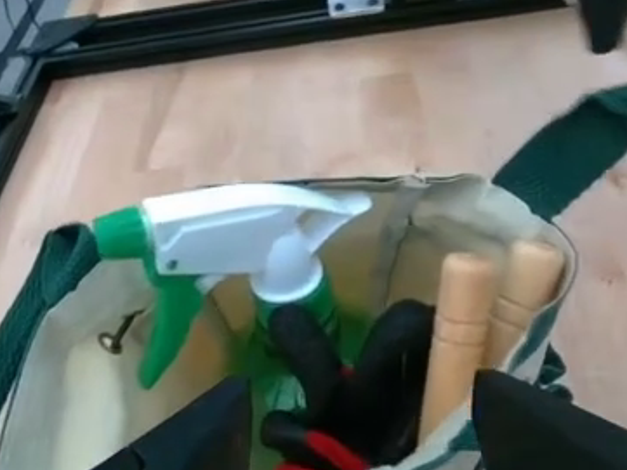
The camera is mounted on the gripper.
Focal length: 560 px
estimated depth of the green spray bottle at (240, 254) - 7.3 inches
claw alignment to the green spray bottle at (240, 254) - Left by 1.2 inches; up by 0.2 inches
